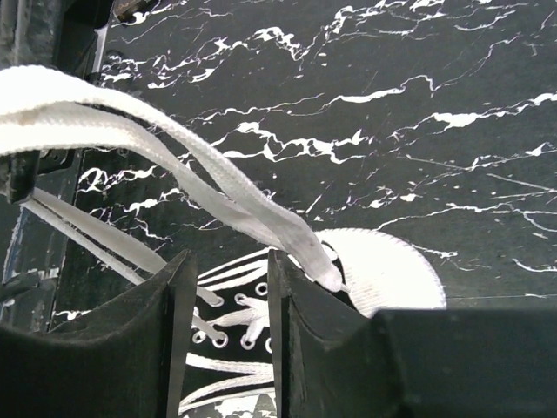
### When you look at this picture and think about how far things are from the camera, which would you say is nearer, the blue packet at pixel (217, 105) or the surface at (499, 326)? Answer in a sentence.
I can't see the blue packet here.

### How far apart are the surface at (398, 171) and the white toe cap at pixel (392, 270) in real space, point to point? Tell me briefly.
approx 9.0 centimetres

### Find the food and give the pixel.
I can't see the food here.

### Give me the depth of the surface at (486, 268). Answer in a sentence.
The depth is 23.8 centimetres.

